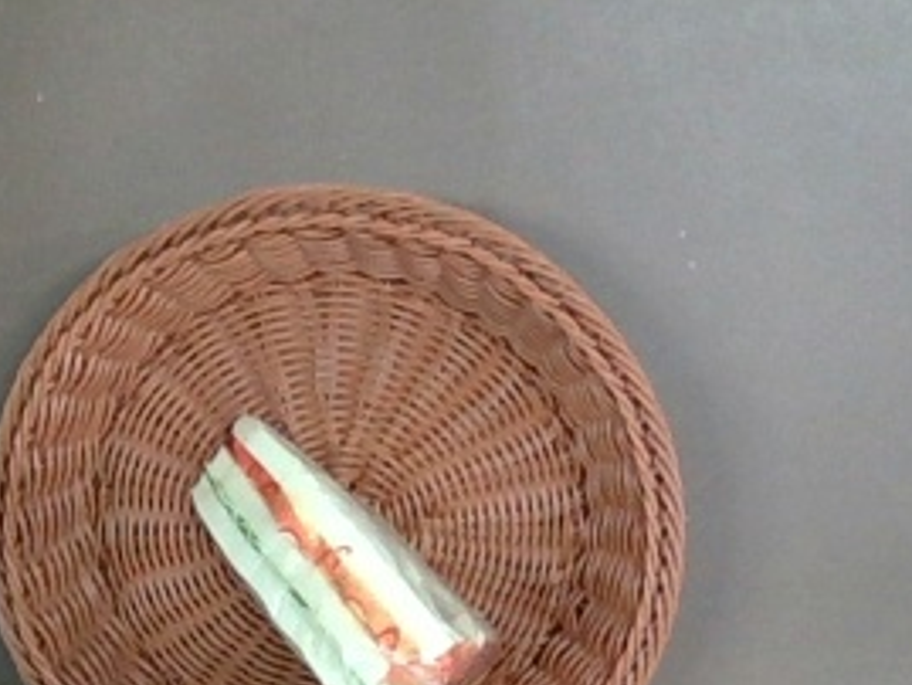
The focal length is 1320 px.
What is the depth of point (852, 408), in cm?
59.2
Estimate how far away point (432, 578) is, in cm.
54.7
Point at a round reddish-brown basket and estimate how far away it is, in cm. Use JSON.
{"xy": [513, 381], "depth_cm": 57.4}
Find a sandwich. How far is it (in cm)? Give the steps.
Pixel: (337, 581)
Edges: (275, 630), (382, 522)
Size in the image = sqrt((382 - 275)^2 + (630 - 522)^2) = 152 px
Physical size: about 6.0 cm
Distance from the camera = focal length * physical size / size in the image = 1320 * 6.0 / 152 = 52.1 cm
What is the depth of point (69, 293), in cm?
58.3
